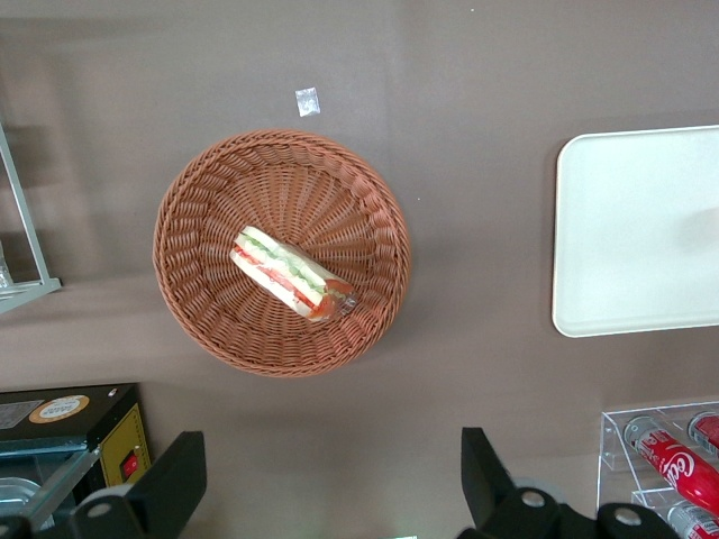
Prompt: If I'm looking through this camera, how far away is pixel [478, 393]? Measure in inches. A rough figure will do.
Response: About 24 in from the camera.

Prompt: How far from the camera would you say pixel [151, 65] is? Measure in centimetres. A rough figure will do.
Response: 50 cm or so.

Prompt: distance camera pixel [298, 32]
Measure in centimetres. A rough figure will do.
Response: It's about 50 cm away.

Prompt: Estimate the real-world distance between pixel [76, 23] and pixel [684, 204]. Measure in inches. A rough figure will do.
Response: Around 30 in, point to point.

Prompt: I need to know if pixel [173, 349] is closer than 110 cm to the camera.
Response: yes

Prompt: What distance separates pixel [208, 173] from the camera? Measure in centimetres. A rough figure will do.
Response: Pixel [208, 173] sits about 49 cm away.

